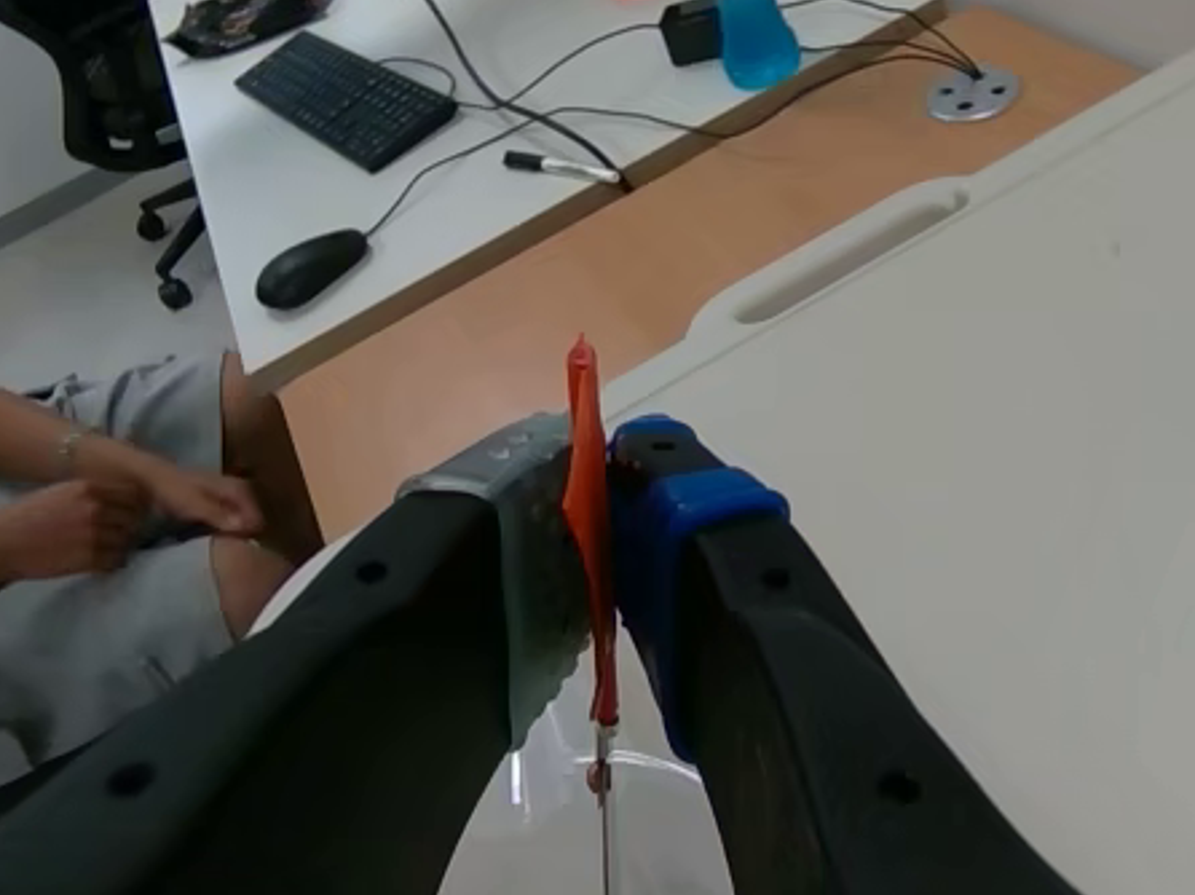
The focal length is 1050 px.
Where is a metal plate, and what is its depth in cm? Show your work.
Location: (963, 97)
Endpoints: (927, 106), (1018, 83)
Size in the image = √((1018 - 927)² + (106 - 83)²) = 94 px
True size ≈ 7.2 cm
Depth = focal length · true size / size in the image = 1050 · 7.2 / 94 = 80.4 cm
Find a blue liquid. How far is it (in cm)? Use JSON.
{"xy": [759, 49], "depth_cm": 90.1}
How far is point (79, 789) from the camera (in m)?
0.06
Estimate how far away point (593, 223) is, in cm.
86.1
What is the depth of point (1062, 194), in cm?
38.9
